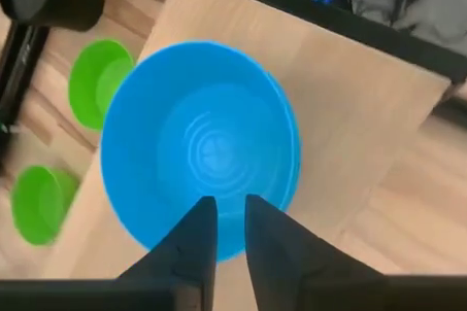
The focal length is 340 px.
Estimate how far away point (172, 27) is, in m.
0.253
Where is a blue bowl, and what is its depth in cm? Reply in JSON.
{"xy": [200, 135], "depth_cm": 22.5}
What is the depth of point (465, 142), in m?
0.283
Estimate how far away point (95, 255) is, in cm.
29.9
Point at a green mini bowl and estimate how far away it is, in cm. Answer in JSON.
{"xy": [102, 67], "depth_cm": 46.0}
